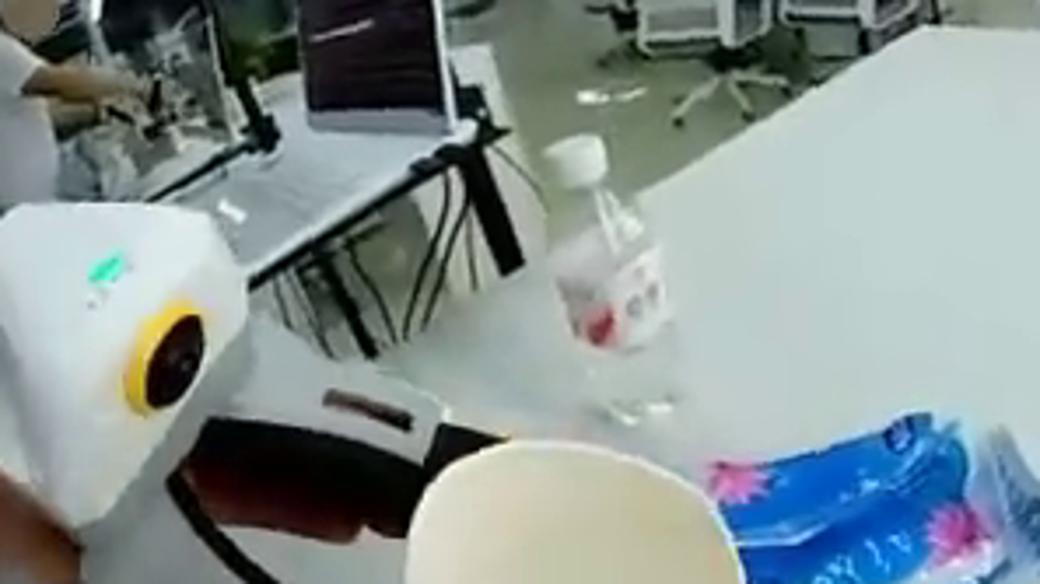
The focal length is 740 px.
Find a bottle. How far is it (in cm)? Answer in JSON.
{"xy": [607, 278], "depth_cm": 38.6}
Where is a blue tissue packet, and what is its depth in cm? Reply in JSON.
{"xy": [887, 533], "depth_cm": 27.9}
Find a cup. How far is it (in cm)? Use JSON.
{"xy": [544, 540], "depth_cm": 16.2}
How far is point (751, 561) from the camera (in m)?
0.285
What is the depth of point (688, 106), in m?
3.216
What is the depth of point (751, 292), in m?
0.529
